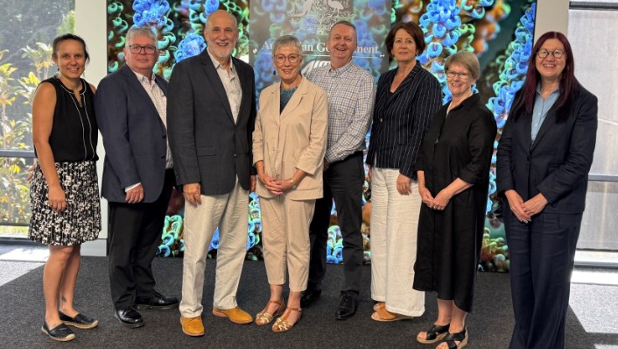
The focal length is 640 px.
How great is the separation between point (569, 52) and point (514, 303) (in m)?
1.27

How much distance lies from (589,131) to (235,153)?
1857mm

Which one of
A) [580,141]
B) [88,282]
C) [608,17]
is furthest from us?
[608,17]

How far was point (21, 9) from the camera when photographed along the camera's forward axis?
5.61 metres

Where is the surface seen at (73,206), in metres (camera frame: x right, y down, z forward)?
(-1.31, 0.18, 3.54)

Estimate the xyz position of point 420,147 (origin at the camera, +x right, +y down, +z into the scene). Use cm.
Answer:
(63, -15, 359)

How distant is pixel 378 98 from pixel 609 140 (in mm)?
2784

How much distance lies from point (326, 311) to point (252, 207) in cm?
149

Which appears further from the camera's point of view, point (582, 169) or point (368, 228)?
point (368, 228)

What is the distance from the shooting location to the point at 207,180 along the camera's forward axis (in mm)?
3590

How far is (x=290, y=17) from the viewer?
5.18 m

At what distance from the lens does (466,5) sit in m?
5.07

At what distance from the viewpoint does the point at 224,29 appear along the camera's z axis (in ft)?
11.7

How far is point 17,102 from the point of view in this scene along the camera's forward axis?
18.8ft

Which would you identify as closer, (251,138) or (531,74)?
(531,74)

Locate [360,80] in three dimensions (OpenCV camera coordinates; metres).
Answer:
(0.31, -0.58, 3.92)

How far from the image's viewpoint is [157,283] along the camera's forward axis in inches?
184

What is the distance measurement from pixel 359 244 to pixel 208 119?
1287 mm

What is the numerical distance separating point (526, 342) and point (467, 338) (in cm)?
45

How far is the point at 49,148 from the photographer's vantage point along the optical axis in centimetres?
342

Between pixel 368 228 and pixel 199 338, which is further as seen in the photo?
pixel 368 228

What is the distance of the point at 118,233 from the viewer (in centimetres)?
377

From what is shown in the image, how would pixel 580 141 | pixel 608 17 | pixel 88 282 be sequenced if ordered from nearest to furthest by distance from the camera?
pixel 580 141, pixel 88 282, pixel 608 17
